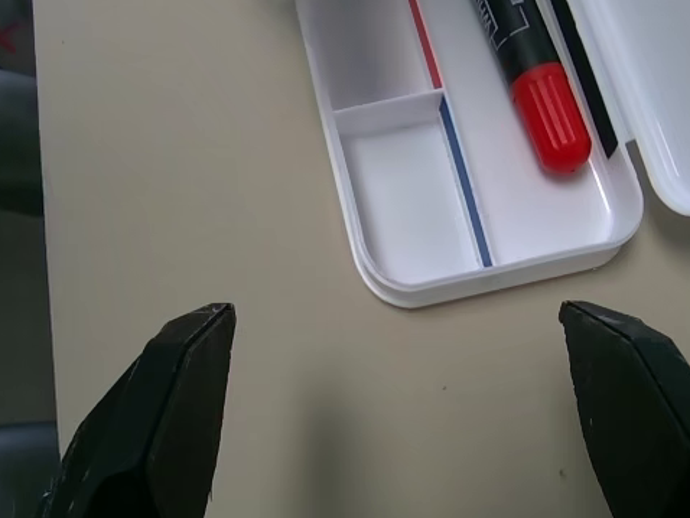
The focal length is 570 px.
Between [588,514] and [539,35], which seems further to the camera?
[539,35]

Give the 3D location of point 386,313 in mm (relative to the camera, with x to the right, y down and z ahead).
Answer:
(13, 17, 176)

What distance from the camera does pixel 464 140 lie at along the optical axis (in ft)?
0.616

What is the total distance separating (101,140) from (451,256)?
0.411ft

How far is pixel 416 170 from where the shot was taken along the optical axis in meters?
0.186

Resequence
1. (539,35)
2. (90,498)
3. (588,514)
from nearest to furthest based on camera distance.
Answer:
(90,498), (588,514), (539,35)

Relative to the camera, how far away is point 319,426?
0.546 feet

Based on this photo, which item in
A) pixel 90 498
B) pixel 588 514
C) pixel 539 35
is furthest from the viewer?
pixel 539 35

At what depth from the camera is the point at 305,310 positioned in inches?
6.99

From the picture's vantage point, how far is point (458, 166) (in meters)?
0.183

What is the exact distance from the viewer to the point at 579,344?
11.3cm

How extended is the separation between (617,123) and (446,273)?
70 millimetres

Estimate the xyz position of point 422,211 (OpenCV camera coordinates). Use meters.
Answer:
(0.024, -0.015, 0.182)

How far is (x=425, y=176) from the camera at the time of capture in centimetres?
18.5

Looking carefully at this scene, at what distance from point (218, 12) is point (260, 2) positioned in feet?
0.051

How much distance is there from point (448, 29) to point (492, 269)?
91 millimetres

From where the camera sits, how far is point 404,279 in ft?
0.575

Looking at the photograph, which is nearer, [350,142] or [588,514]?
[588,514]

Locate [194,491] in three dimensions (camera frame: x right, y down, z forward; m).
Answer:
(-0.025, 0.038, 0.091)

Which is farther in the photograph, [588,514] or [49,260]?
[49,260]

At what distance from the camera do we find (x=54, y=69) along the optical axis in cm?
20.9

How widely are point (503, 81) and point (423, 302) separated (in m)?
0.081

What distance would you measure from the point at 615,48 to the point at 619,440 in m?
0.136
